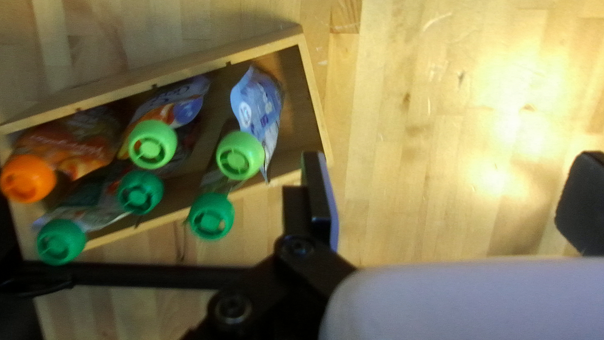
Q1. Report the depth value at the orange cap.
[1] 165 millimeters
[2] 94 millimeters
[3] 290 millimeters
A1. [3]

Q2. Looking at the orange cap, how wide is it?
[1] 72 millimeters
[2] 156 millimeters
[3] 33 millimeters
A2. [3]

